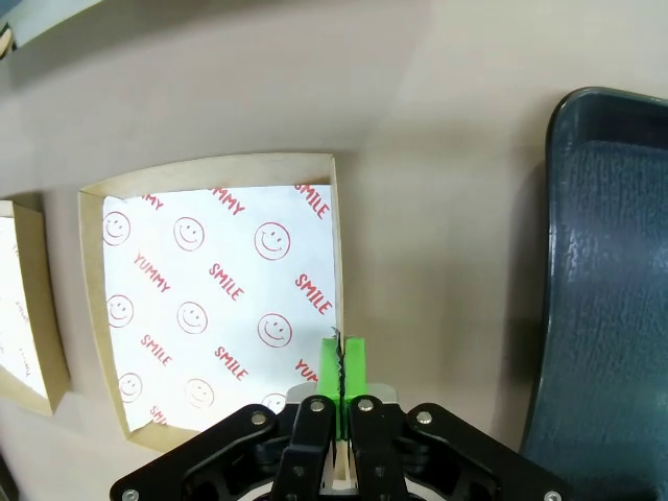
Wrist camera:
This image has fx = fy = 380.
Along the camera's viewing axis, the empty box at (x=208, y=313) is 18.0 cm out.
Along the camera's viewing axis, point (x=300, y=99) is 16.3 cm out.
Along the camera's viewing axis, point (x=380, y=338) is 17.3 cm out.
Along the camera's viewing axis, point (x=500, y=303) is 16.2 cm out.
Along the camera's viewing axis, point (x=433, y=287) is 16.6 cm out.
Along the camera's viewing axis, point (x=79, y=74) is 17.9 cm out.
